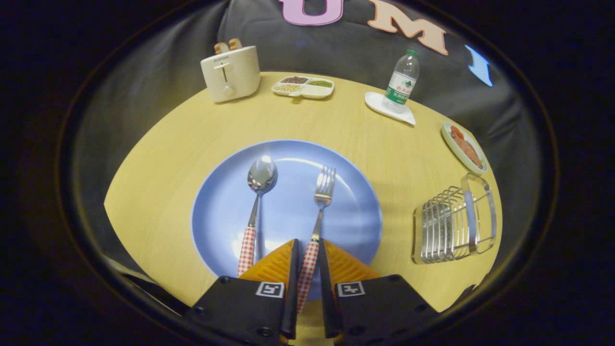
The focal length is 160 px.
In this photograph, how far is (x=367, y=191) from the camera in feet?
0.577

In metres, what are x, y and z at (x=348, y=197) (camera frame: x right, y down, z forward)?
(0.046, 0.025, 0.188)

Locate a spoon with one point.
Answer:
(255, 206)

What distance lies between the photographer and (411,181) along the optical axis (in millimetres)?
220

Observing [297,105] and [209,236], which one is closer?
[209,236]

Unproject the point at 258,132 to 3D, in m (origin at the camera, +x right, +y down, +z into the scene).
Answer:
(-0.094, -0.096, 0.260)

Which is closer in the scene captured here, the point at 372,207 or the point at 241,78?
the point at 372,207

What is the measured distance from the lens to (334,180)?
7.86 inches

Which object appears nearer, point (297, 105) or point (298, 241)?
point (298, 241)

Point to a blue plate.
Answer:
[293,216]

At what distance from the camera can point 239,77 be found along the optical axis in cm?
27.3

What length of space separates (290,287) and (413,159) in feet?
0.961

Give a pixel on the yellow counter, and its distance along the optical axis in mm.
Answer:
(202, 144), 243 mm

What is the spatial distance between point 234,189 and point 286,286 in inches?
6.01

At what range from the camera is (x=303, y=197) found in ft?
0.622

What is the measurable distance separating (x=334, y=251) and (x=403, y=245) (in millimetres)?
116

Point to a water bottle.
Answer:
(403, 81)

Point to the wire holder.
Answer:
(449, 226)

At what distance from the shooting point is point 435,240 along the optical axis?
0.416 feet

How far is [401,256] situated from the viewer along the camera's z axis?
0.515 feet

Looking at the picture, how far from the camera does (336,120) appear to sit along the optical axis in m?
0.291

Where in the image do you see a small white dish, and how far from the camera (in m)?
(389, 108), 0.334 m

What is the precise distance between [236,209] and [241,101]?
1.070ft
